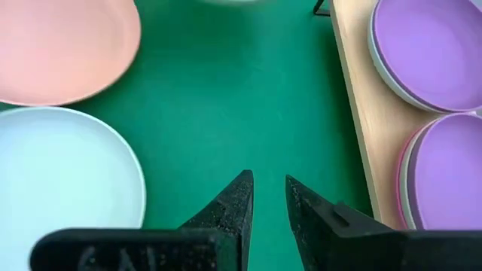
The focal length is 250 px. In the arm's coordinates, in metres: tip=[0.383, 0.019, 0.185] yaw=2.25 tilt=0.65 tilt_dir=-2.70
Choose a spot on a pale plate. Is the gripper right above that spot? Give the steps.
Pale plate: at (60, 173)
Spot straight below the gripper: (223, 193)
Gap right in the picture ≈ -0.169 m
Gap up in the picture ≈ 0.018 m
Picture right, in the arm's axes = (cos(yaw), sin(yaw)) = (cos(2.25), sin(2.25)) = (-0.628, 0.778)
Picture up, in the arm's axes = (-sin(yaw), cos(yaw)) = (-0.778, -0.628)
Move = gap right * picture right + gap up * picture up = -0.169 * (-0.628, 0.778) + 0.018 * (-0.778, -0.628) = (0.092, -0.143) m
Target = tip + move = (0.383, 0.019) + (0.092, -0.143) = (0.475, -0.124) m
Distance to move = sqrt(0.092^2 + (-0.143)^2) = 0.170 m
Lined up (within 0.02 m)? 0.170 >= 0.02, so no
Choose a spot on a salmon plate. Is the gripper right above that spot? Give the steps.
Salmon plate: at (60, 45)
Spot straight below the gripper: (223, 193)
Gap right in the picture ≈ -0.193 m
Gap up in the picture ≈ 0.164 m
Picture right, in the arm's axes = (cos(yaw), sin(yaw)) = (cos(2.25), sin(2.25)) = (-0.628, 0.778)
Picture up, in the arm's axes = (-sin(yaw), cos(yaw)) = (-0.778, -0.628)
Move = gap right * picture right + gap up * picture up = -0.193 * (-0.628, 0.778) + 0.164 * (-0.778, -0.628) = (-0.006, -0.253) m
Target = tip + move = (0.383, 0.019) + (-0.006, -0.253) = (0.377, -0.234) m
Distance to move = sqrt((-0.006)^2 + (-0.253)^2) = 0.253 m
Lined up (within 0.02 m)? 0.253 >= 0.02, so no
